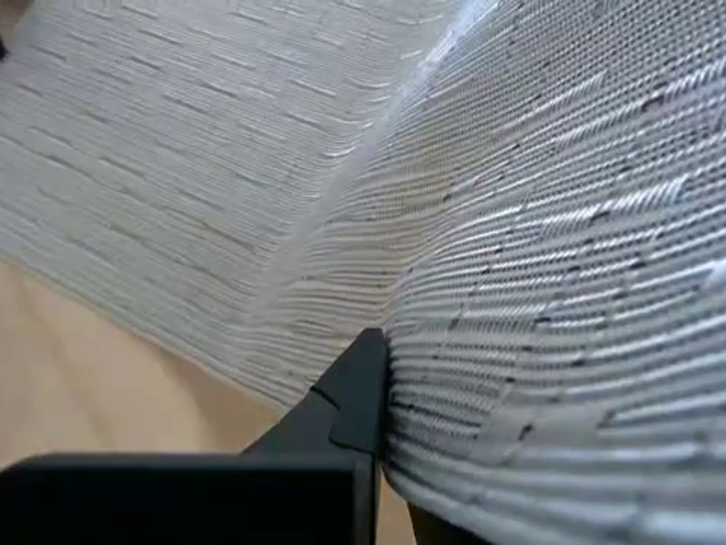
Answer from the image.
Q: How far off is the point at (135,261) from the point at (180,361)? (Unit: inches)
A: Around 2.5 in
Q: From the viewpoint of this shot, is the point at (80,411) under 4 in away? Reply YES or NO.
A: NO
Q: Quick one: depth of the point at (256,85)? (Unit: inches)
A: Around 11.6 in
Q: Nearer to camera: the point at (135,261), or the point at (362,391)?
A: The point at (362,391)
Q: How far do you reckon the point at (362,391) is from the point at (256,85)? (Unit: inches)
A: Around 10.3 in
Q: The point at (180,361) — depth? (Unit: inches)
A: Around 9.6 in
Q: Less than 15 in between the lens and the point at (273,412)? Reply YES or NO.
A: YES
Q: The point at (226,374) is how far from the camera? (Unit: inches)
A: Around 9.5 in
